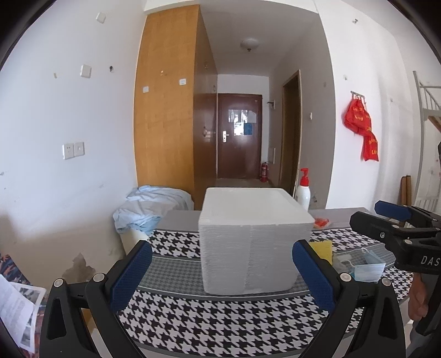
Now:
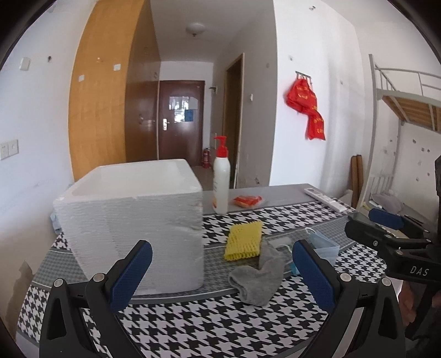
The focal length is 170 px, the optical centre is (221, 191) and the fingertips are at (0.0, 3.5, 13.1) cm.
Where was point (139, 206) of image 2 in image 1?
[277, 231]
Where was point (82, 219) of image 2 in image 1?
[228, 237]
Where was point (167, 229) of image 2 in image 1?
[291, 246]
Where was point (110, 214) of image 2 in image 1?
[255, 235]
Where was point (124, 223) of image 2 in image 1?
[263, 241]
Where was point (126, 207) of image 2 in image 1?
[269, 231]
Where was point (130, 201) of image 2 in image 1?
[273, 227]
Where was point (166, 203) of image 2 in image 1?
[297, 229]
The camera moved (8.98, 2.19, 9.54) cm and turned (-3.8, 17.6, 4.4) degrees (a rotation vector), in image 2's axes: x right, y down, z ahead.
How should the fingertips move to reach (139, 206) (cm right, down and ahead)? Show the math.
Match in image 1: (277, 231)
Lens distortion: too large to triangulate
Estimated depth ~ 14.9 cm
Right of the camera ~ -7.9 cm
Down from the camera ~ 1.5 cm
Offset = (right, down, depth) - fingertips = (-7.9, 1.5, 14.9) - (0.0, 3.5, 13.1) = (-7.9, -2.0, 1.8) cm
Would closing now pinch that exact spot? no
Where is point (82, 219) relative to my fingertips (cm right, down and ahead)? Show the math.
Match in image 1: (228, 237)
Lens distortion: too large to triangulate
Estimated depth ~ 13.1 cm
Right of the camera ~ -14.5 cm
Down from the camera ~ 2.9 cm
Offset = (right, down, depth) - fingertips = (-14.5, 2.9, 13.1) - (0.0, 3.5, 13.1) = (-14.5, -0.6, 0.0) cm
Would closing now pinch that exact spot? no
